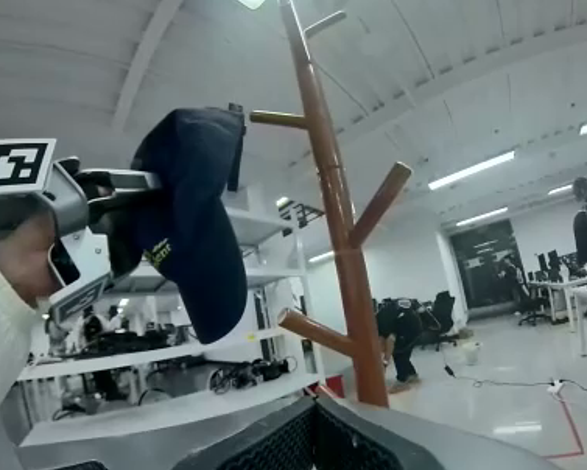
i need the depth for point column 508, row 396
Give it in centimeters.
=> 121.4 centimeters
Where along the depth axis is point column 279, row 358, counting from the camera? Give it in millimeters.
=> 1928 millimeters
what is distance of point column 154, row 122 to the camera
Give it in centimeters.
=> 190.9 centimeters
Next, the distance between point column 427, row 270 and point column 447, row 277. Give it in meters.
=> 0.410 meters
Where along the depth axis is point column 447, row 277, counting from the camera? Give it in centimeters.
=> 377.4 centimeters
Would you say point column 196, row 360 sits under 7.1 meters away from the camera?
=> yes
